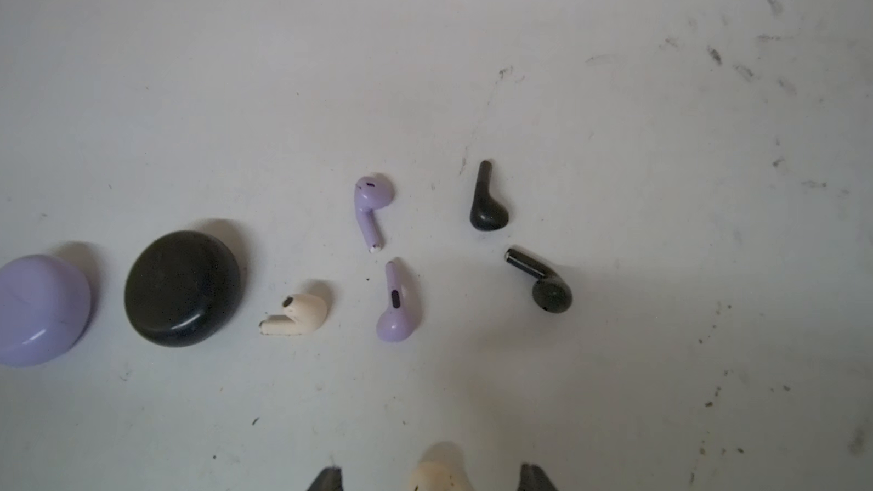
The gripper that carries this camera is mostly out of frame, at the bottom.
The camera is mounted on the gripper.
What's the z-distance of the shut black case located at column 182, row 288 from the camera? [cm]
15.9 cm

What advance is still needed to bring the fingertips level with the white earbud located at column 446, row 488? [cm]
3.1 cm

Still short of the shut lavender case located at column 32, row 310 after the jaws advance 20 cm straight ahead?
No

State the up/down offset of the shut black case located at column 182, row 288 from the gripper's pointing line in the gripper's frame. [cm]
Up: 1.2 cm

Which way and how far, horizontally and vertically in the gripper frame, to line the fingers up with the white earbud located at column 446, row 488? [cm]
Right: 0.7 cm, down: 4.3 cm

